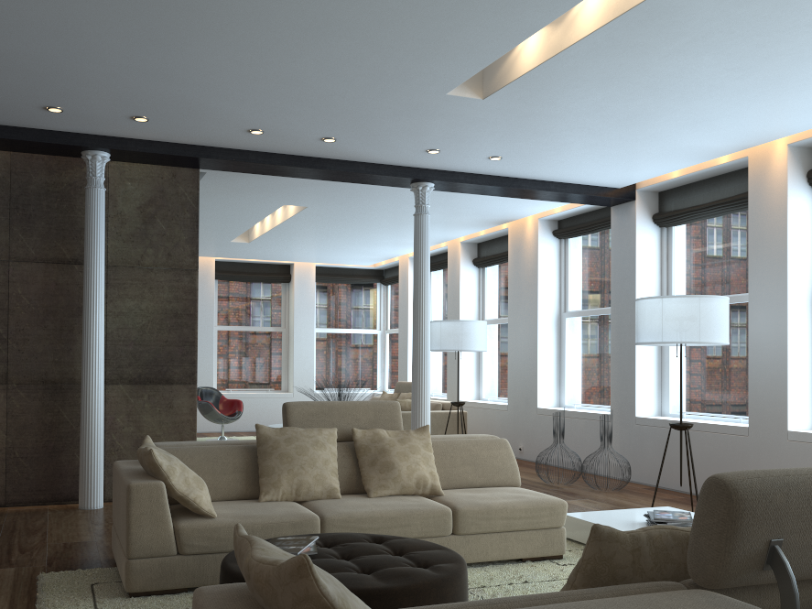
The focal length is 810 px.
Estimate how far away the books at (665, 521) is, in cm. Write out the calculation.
Endpoints: (644, 516), (692, 522)
True size: about 30.0 cm
Apparent size = sqrt((692 - 644)^2 + (522 - 516)^2) = 48 px
Depth = focal length * true size / apparent size = 810 * 30.0 / 48 = 506.2 cm
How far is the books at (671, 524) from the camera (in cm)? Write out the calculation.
Endpoints: (649, 524), (692, 524)
True size: about 26.7 cm
Apparent size = 692 - 649 = 43 px
Depth = focal length * true size / apparent size = 810 * 26.7 / 43 = 503.0 cm
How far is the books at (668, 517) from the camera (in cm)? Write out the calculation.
Endpoints: (645, 516), (692, 516)
True size: about 28.7 cm
Apparent size = 692 - 645 = 47 px
Depth = focal length * true size / apparent size = 810 * 28.7 / 47 = 494.6 cm
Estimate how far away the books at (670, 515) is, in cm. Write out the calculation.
Endpoints: (648, 513), (691, 512)
True size: about 26.7 cm
Apparent size = sqrt((691 - 648)^2 + (513 - 512)^2) = 43 px
Depth = focal length * true size / apparent size = 810 * 26.7 / 43 = 503.0 cm
